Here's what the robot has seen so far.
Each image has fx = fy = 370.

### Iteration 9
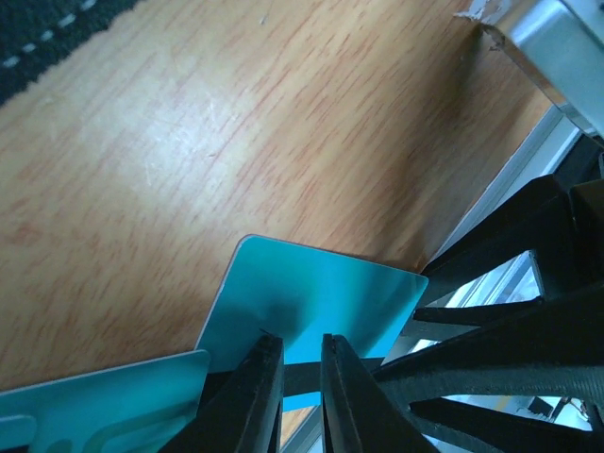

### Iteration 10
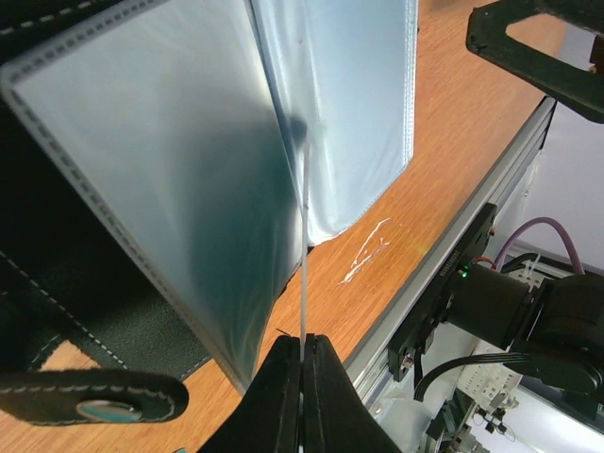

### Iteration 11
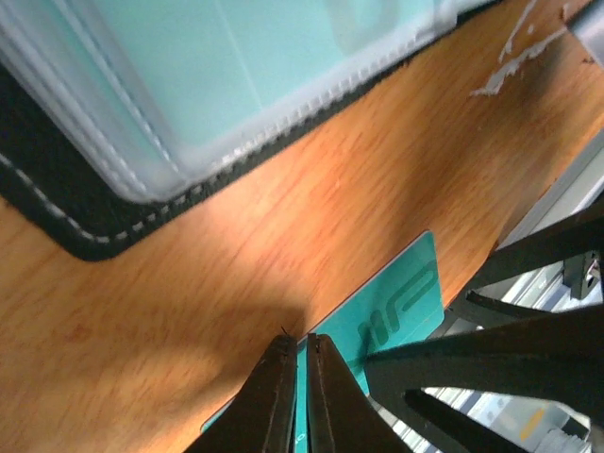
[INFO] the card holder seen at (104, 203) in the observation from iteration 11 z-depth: 5.2cm.
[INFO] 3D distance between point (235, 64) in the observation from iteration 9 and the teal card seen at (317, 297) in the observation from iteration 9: 6.4cm.
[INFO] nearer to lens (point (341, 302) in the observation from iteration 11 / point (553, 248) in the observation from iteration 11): Point (341, 302) in the observation from iteration 11.
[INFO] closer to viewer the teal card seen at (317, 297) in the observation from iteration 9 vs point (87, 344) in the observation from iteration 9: Point (87, 344) in the observation from iteration 9.
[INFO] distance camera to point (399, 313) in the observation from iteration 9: 13.8cm.
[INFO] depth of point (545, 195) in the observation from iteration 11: 15.6cm.
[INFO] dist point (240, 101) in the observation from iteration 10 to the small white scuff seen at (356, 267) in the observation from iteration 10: 13.1cm.
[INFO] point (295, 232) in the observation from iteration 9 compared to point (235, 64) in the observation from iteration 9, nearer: Point (235, 64) in the observation from iteration 9.
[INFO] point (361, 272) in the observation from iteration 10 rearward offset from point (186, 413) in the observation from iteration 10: 7.3cm.
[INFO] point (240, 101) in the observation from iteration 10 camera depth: 8.7cm.
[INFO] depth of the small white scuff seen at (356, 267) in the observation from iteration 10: 19.9cm.
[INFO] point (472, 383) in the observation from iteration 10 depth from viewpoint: 74.6cm.
